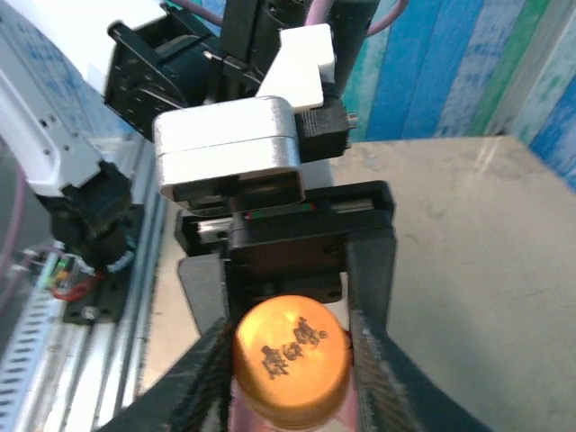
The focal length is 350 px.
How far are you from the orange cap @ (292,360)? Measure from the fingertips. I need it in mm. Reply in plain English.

It's 11 mm.

